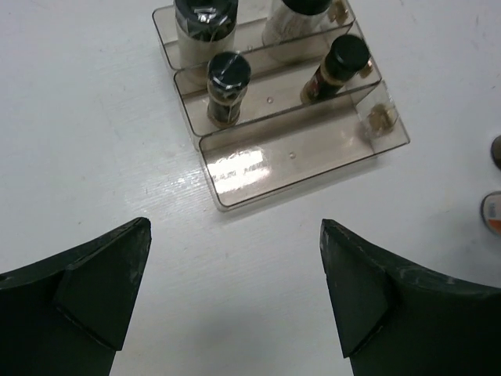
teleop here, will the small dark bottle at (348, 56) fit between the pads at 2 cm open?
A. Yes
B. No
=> B
